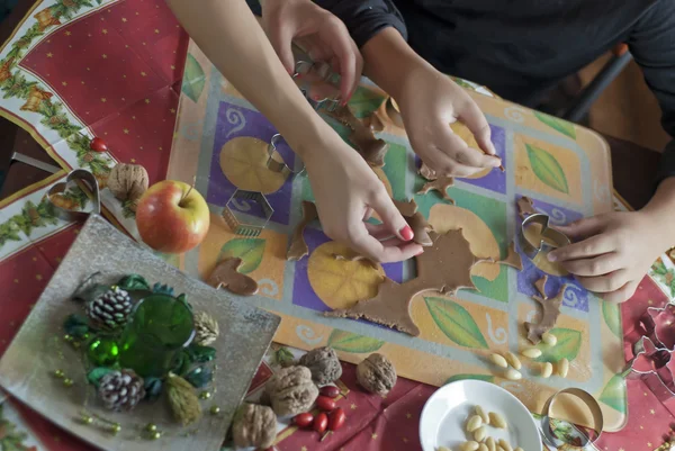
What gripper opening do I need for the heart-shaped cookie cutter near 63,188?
I'd estimate 5.0cm.
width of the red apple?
It's about 6.6cm across.
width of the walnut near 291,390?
Approximately 4.2cm.
